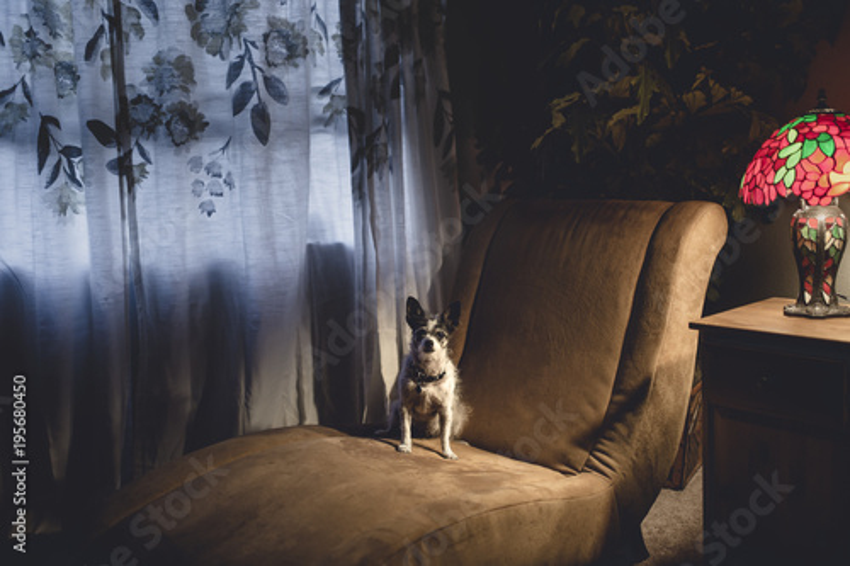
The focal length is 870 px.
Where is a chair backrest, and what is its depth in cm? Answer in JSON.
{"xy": [583, 330], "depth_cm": 189.7}
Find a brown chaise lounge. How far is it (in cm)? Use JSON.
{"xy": [529, 425], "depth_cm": 189.5}
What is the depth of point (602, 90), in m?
2.290
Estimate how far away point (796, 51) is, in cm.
204.2
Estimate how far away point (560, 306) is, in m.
1.951
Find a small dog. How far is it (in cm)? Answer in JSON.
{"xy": [429, 379], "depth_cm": 190.6}
